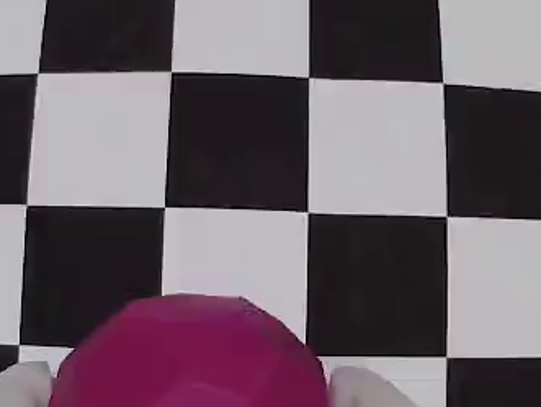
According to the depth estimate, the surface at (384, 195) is 13.0 centimetres from the camera.
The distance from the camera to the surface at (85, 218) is 12.7 centimetres.
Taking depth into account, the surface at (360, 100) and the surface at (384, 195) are 1.5 centimetres apart.
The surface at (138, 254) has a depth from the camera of 12.6 centimetres.
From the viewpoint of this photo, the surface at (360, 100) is 13.2 centimetres away.
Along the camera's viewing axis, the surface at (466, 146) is 13.2 centimetres out.
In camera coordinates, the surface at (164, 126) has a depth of 13.0 centimetres.
